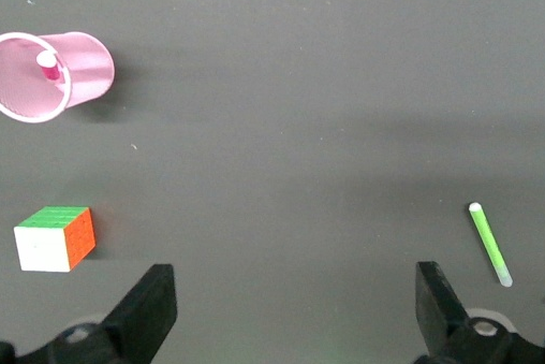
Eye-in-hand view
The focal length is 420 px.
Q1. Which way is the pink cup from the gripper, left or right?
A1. left

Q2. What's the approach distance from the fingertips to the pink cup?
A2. 30.1 cm

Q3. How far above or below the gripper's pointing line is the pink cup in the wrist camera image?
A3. up: 9.8 cm

